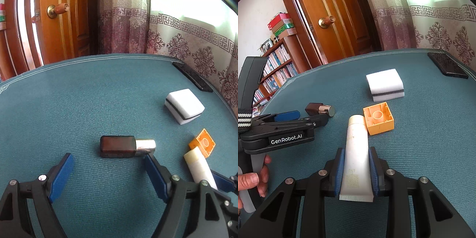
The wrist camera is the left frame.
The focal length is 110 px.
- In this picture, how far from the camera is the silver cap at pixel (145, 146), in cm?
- 11.2 cm
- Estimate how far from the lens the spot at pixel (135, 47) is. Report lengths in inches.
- 18.0 in
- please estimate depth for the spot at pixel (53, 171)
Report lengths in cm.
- 7.2 cm
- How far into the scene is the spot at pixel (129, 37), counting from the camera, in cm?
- 44.1 cm
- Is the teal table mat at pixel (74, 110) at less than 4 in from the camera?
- no
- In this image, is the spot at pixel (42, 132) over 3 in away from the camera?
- yes
